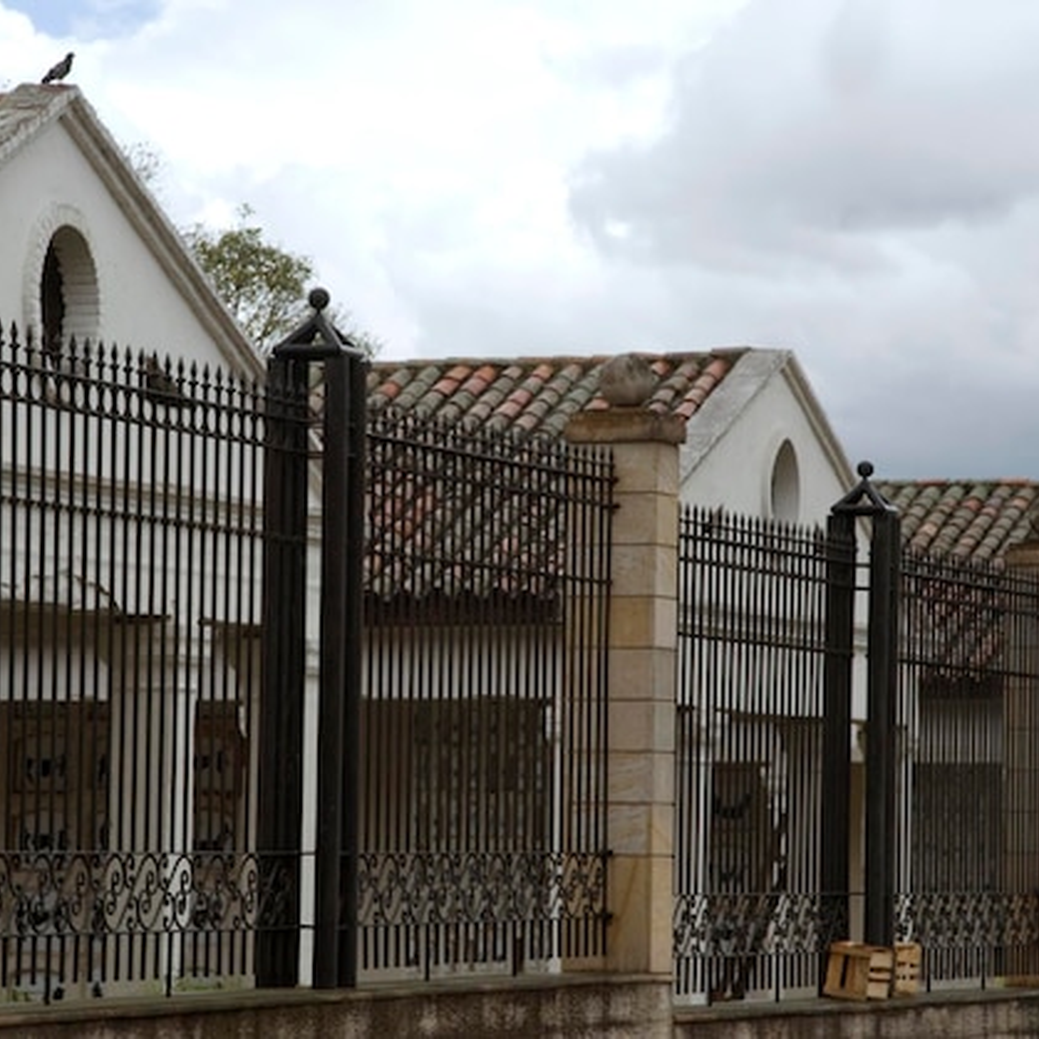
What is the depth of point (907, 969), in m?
18.516
